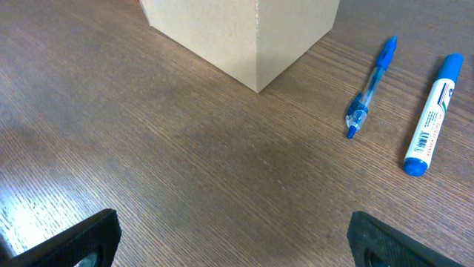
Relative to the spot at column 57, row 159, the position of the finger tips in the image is lower.
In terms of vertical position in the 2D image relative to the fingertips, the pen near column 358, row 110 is further up.
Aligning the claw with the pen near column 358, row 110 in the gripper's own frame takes 10.9 centimetres to the right and 0.0 centimetres up.
